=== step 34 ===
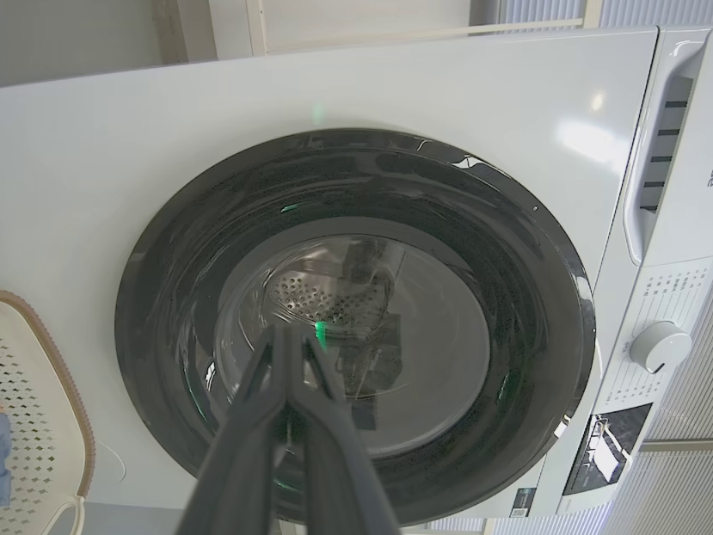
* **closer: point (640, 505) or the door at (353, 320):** the door at (353, 320)
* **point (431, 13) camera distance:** 89 centimeters
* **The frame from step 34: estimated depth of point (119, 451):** 52 centimeters
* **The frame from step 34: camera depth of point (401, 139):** 30 centimeters
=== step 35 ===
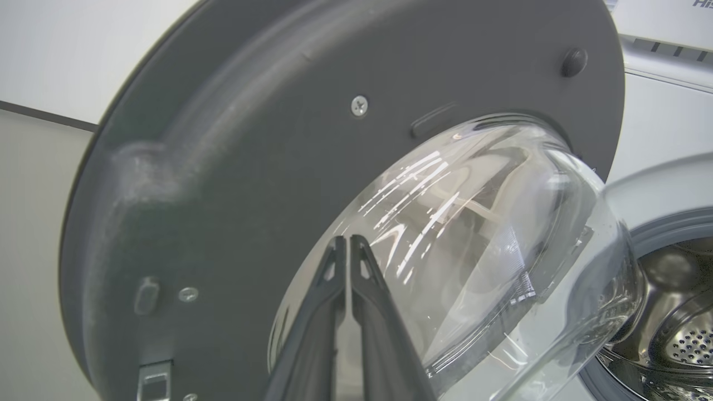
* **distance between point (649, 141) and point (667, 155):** 2 centimeters
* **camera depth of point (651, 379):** 33 centimeters
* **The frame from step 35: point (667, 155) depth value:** 27 centimeters
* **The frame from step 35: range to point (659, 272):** 31 centimeters
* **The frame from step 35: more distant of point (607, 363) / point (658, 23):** point (607, 363)
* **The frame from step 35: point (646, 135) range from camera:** 28 centimeters
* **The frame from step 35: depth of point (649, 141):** 28 centimeters
